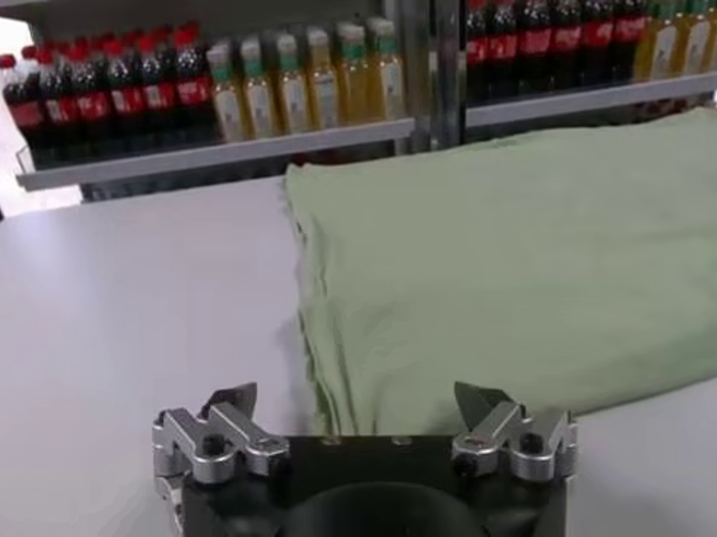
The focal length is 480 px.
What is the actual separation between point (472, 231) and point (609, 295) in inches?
4.92

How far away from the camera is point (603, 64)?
114.2 centimetres

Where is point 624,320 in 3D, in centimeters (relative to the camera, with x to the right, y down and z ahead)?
(15.3, 3.0, 28.7)

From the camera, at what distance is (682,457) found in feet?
0.687

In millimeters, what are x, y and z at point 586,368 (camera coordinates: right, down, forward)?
(116, 51, 252)

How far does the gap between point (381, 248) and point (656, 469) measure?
237 millimetres

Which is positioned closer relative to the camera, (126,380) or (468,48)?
(126,380)

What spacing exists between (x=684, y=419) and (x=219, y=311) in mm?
271

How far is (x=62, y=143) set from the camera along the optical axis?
1026mm

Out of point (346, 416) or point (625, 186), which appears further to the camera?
point (625, 186)

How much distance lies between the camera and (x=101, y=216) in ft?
1.695

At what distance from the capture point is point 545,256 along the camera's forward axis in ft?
1.188

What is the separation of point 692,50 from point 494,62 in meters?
0.463

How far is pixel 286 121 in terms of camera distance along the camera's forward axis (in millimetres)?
1080

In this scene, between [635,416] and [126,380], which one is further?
[126,380]

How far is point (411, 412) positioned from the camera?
0.771 ft

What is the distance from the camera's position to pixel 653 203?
422 mm

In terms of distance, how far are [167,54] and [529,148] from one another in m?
0.799

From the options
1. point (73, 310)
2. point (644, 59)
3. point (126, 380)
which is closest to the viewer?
point (126, 380)

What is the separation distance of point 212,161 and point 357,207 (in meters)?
0.705

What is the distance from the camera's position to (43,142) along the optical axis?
3.339 ft

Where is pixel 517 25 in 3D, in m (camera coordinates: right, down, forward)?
(0.347, -0.532, 1.085)

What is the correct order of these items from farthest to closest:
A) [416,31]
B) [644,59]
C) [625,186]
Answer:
[644,59] → [416,31] → [625,186]
